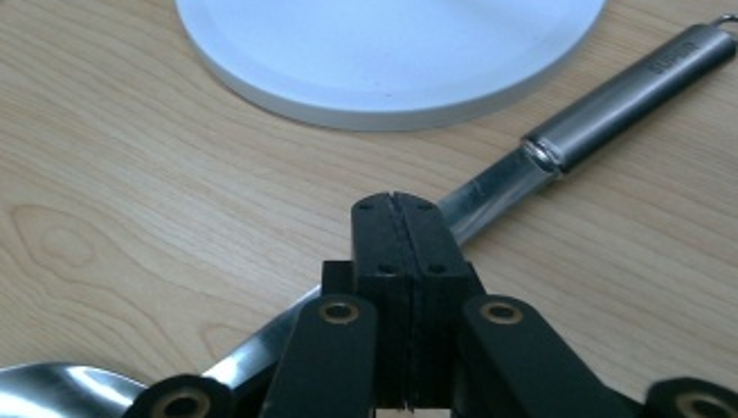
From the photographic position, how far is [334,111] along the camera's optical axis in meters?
0.19

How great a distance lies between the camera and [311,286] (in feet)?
0.55

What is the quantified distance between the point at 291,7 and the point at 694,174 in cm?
17.7

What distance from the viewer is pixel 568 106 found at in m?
0.18

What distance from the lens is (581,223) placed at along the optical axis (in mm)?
175

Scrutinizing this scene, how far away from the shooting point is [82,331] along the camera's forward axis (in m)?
0.16

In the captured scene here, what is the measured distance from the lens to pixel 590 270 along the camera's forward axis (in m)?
0.17

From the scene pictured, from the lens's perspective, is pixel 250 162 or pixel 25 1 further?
pixel 25 1

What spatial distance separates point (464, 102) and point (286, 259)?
90 mm

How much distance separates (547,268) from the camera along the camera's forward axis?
0.548 ft

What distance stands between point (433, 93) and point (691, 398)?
0.15 metres

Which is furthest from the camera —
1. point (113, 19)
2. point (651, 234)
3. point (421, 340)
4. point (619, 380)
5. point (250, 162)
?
point (113, 19)

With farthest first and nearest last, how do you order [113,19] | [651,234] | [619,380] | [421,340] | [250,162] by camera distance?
[113,19] → [250,162] → [651,234] → [619,380] → [421,340]

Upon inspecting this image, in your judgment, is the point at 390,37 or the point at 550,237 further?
the point at 390,37

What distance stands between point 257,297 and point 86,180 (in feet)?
0.30

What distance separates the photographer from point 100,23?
23.6 centimetres

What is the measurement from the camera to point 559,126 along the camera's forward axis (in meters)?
0.17

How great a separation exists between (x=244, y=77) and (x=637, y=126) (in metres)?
0.16

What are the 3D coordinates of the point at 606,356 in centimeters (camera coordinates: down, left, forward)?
(4.5, -7.3, 15.3)

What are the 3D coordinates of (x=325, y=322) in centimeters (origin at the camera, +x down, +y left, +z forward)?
(1.6, 0.6, 6.9)

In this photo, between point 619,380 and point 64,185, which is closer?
point 619,380

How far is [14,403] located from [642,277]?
198 mm

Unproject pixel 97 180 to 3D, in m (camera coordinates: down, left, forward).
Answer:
(-0.011, 0.109, 0.192)
